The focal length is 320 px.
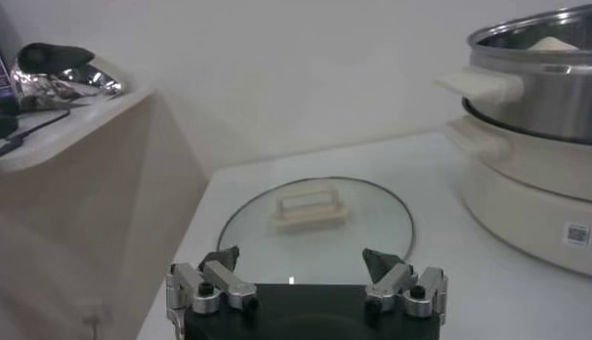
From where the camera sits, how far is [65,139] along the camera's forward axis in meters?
0.397

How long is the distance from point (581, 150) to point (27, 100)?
783 millimetres

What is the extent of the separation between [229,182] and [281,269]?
0.281 m

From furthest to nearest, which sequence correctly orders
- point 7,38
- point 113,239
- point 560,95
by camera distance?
point 113,239, point 7,38, point 560,95

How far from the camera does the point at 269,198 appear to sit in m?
0.555

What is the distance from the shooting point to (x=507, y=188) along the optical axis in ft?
1.135

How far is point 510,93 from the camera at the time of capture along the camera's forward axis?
29.3 cm

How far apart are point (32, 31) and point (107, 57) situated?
14.1 centimetres

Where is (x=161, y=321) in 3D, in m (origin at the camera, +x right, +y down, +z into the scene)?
(-0.160, 0.181, 0.374)

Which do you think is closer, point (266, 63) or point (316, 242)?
point (316, 242)

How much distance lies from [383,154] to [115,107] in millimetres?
478

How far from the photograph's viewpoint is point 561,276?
327 mm

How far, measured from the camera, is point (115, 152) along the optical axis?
0.705 metres

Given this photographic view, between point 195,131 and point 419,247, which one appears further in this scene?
point 195,131

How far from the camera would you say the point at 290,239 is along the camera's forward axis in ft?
1.486

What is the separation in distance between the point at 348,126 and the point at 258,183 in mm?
225

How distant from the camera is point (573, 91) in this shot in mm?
257

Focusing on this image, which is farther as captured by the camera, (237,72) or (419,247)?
(237,72)

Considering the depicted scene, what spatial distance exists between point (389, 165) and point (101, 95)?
1.759 ft

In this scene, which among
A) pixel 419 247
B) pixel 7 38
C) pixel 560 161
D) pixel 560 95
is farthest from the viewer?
pixel 7 38

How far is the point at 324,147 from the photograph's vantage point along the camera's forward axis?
0.699 m

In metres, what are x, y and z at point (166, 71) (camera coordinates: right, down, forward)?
(-0.257, -0.194, 0.633)

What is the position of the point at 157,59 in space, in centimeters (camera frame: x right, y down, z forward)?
(-27.0, -21.6, 62.3)
